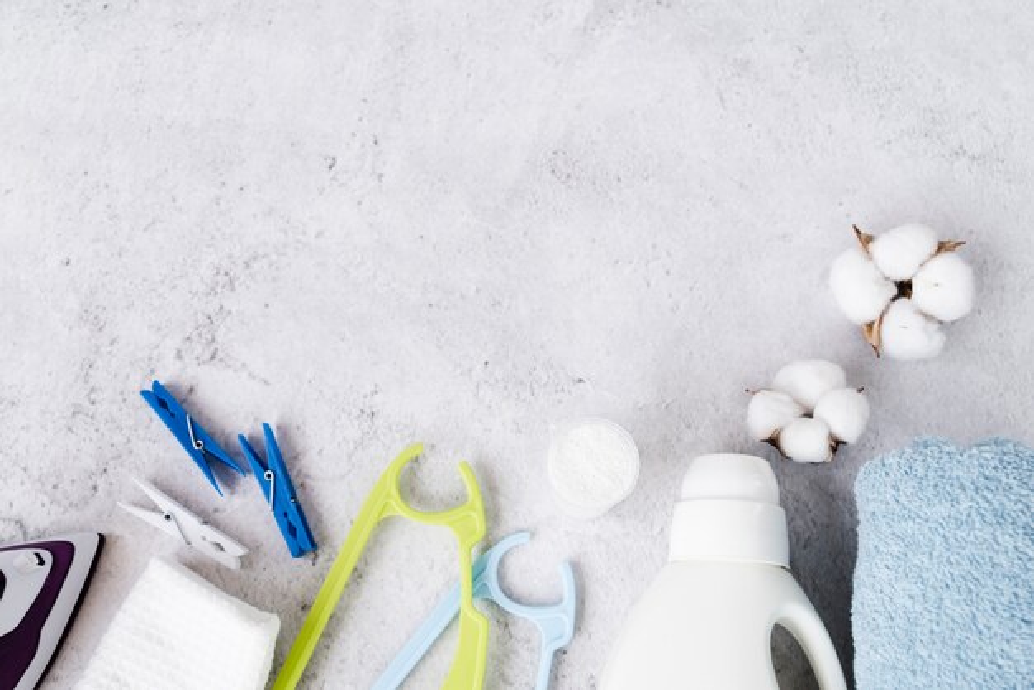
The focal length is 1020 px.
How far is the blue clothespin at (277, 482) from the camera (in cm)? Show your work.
Edge pixels: (262, 423), (314, 554)
True size ≈ 10.7 cm
Size in the image = √((314 − 262)² + (554 − 423)²) = 141 px
Distance = focal length × true size / size in the image = 1020 × 10.7 / 141 = 77.4 cm
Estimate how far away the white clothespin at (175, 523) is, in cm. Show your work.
Edge pixels: (118, 502), (237, 570)
True size ≈ 10.5 cm
Size in the image = √((237 − 118)² + (570 − 502)²) = 137 px
Distance = focal length × true size / size in the image = 1020 × 10.5 / 137 = 78.2 cm
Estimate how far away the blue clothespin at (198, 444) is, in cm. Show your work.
Edge pixels: (139, 391), (224, 493)
True size ≈ 10.2 cm
Size in the image = √((224 − 139)² + (493 − 391)²) = 133 px
Distance = focal length × true size / size in the image = 1020 × 10.2 / 133 = 78.2 cm
